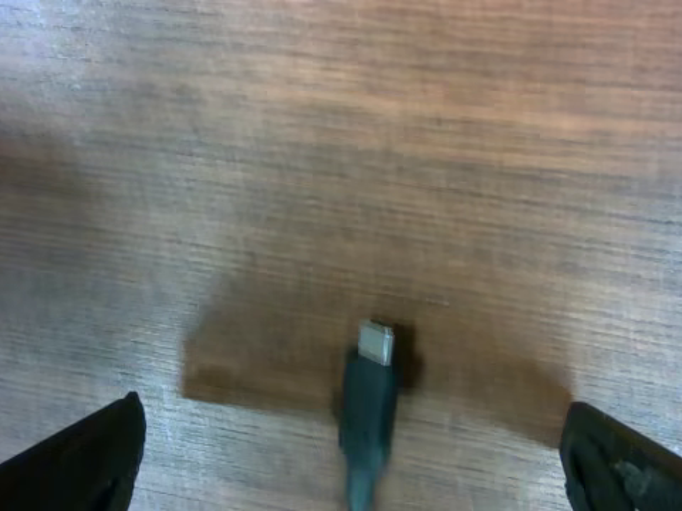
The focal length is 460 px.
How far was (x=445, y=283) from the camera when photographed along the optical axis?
0.310 ft

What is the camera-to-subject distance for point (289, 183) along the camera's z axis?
9.5 cm

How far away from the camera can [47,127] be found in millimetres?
100

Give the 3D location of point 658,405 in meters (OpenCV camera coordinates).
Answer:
(0.066, 0.031, 0.093)

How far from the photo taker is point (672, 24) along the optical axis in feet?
0.260

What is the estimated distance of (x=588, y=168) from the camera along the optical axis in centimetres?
8.6

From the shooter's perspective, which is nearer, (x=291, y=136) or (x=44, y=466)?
(x=44, y=466)

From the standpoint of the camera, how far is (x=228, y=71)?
92mm

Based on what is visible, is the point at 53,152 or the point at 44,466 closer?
the point at 44,466

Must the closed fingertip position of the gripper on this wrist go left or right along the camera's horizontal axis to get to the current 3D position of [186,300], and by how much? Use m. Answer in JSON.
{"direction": "left", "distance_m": 0.037}

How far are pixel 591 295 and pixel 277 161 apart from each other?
69mm

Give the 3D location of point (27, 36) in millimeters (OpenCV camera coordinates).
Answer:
(-65, -45, 96)

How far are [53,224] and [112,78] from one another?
0.035 metres

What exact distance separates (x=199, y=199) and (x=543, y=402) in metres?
0.085

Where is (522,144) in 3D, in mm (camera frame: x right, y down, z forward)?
(35, -21, 87)

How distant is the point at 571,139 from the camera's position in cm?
8.5

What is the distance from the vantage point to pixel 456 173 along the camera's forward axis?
9.0cm

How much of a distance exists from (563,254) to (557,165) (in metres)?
0.018

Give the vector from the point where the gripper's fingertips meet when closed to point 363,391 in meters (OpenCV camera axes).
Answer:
(0.002, -0.006, 0.003)

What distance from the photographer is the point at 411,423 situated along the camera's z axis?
0.335ft

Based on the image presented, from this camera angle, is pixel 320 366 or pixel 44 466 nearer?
pixel 44 466

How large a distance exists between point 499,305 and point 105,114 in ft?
0.299

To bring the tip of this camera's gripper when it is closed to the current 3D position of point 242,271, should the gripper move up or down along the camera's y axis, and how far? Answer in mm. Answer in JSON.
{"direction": "up", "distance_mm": 31}

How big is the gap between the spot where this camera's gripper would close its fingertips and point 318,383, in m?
0.013
